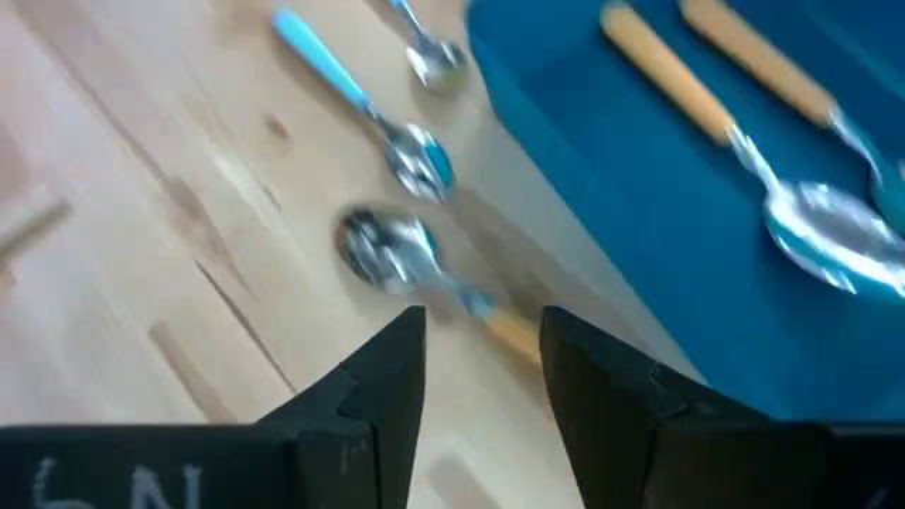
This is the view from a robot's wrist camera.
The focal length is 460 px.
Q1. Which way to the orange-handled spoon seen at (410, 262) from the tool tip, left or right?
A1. left

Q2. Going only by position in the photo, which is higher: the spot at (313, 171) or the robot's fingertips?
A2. In the photo, the spot at (313, 171) appears higher than the robot's fingertips.

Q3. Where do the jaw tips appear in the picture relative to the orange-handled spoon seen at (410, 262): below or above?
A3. In the picture, the jaw tips are below the orange-handled spoon seen at (410, 262).

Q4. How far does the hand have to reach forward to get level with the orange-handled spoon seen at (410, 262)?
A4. Still 11.8 cm.

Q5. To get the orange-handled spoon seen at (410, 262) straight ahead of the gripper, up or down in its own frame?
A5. Shift down.

